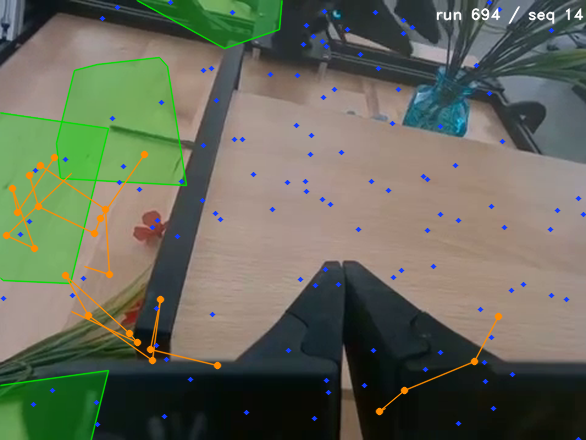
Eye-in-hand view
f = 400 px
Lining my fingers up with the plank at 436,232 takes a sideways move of 7 cm right.
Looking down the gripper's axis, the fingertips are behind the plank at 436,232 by 11 cm.
